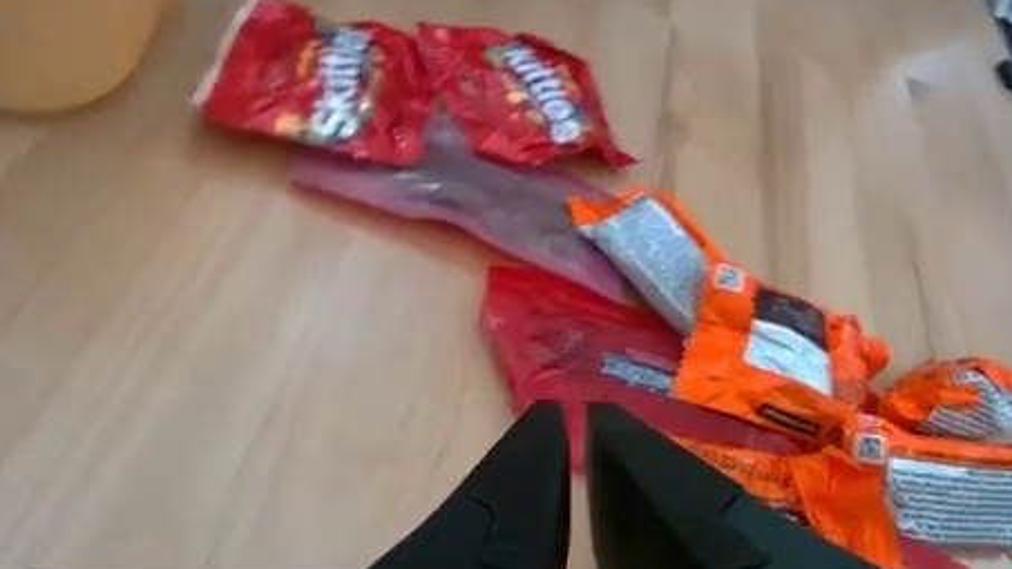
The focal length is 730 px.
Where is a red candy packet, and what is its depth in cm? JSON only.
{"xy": [318, 83], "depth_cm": 23.6}
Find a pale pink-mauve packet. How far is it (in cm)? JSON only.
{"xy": [503, 204], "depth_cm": 24.1}
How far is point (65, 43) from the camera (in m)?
0.189
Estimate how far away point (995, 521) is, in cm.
22.1
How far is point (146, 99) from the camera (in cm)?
22.7
